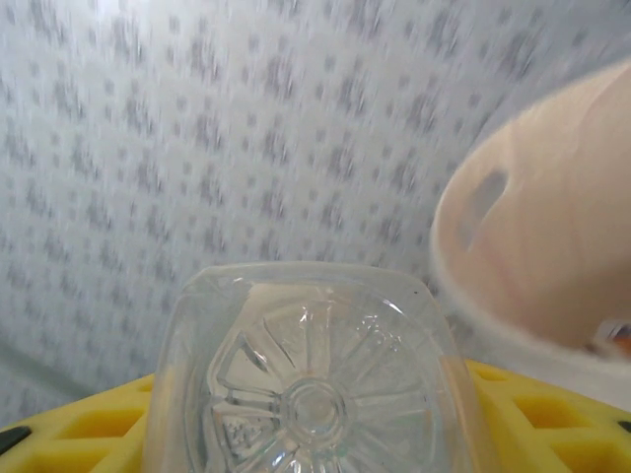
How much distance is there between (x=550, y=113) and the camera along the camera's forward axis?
0.33 m

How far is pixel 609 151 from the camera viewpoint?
1.105 ft

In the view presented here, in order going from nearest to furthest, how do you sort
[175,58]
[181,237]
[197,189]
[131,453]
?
[131,453] → [175,58] → [197,189] → [181,237]

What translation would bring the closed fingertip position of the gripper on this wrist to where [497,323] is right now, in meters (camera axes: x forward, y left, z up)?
(0.116, -0.098, -0.012)

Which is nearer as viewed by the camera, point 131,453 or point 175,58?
point 131,453

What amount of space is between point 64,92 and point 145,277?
0.30 meters

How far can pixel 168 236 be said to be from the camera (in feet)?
1.94

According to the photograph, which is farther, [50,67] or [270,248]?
[270,248]

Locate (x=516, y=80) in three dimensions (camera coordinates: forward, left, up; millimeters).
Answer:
(432, -226, 177)

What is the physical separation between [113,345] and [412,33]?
2.471 feet

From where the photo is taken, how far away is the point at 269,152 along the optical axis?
0.50 meters

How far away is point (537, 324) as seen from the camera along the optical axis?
39.9cm

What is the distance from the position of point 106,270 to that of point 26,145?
224 millimetres

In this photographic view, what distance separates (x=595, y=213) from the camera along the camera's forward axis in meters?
0.37

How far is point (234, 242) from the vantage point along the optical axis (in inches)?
23.29

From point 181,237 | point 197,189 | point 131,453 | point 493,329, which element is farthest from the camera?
point 181,237

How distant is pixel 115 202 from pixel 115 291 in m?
0.19

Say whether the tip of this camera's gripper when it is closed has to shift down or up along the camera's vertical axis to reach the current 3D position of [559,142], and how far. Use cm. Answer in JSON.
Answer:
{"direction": "up", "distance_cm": 12.0}

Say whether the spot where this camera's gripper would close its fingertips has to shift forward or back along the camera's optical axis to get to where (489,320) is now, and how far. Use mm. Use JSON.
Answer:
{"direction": "forward", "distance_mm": 119}

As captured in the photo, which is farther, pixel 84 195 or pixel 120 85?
pixel 84 195

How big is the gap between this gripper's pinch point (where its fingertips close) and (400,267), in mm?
527

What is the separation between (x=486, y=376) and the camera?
0.08m

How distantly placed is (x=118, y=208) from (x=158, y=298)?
186 millimetres

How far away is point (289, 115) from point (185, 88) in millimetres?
126

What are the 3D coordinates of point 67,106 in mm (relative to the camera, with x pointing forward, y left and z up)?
(475, 311, 162)

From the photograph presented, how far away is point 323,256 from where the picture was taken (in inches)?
23.60

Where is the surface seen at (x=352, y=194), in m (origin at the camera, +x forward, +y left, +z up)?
(0.530, -0.049, 0.058)
